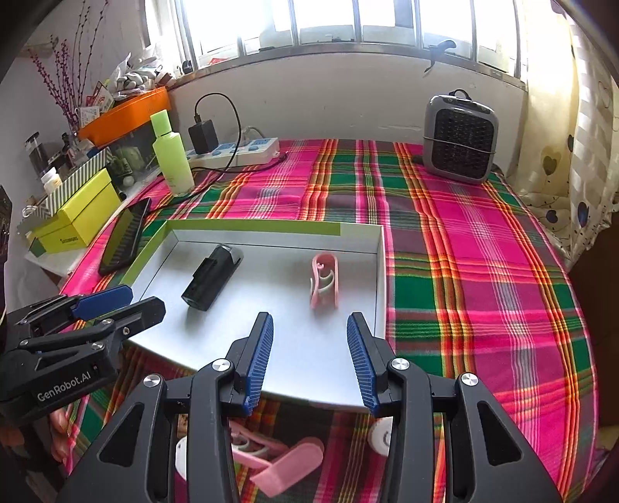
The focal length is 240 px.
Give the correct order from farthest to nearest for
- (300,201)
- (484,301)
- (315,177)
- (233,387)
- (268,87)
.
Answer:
(268,87) → (315,177) → (300,201) → (484,301) → (233,387)

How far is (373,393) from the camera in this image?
0.232ft

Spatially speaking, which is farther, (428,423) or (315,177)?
(315,177)

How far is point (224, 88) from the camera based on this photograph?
0.466 meters

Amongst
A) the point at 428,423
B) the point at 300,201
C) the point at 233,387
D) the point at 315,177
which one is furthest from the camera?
the point at 315,177

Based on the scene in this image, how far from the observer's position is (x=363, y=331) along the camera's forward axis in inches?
3.94

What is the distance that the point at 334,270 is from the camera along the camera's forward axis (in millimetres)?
193

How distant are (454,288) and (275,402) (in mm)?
177

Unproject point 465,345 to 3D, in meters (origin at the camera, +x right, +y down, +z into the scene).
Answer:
(0.125, 0.067, 0.149)

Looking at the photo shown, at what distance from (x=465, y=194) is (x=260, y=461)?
388mm

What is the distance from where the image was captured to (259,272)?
0.733ft

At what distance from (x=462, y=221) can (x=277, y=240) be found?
223mm

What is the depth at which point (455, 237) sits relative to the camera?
22.8 centimetres

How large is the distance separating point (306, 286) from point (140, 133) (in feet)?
1.894

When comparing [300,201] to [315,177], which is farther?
[315,177]

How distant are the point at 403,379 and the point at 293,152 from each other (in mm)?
434

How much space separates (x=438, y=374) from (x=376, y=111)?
1.768 ft

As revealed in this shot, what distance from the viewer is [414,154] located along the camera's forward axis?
385 mm

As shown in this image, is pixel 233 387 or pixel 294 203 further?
pixel 294 203

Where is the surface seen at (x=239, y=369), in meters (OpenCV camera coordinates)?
(-0.024, 0.039, 0.076)

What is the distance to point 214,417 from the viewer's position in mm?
53

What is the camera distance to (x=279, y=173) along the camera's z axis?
0.368 meters

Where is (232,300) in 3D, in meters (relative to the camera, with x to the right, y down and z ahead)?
(-0.067, 0.036, 0.205)
